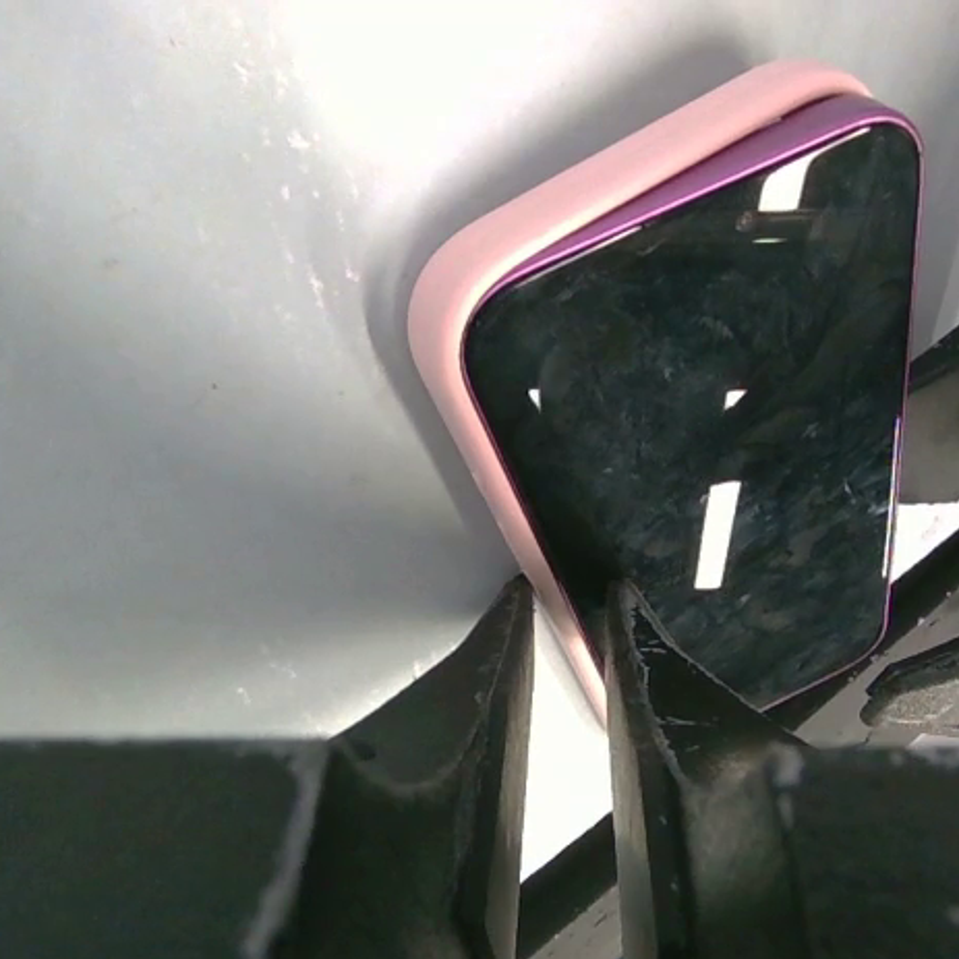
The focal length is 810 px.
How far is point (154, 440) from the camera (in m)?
0.09
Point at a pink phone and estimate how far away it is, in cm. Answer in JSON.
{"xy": [663, 342], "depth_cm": 11.4}
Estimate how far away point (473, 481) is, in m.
0.13
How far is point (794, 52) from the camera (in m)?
0.13
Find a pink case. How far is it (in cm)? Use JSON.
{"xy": [502, 239], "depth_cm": 9.8}
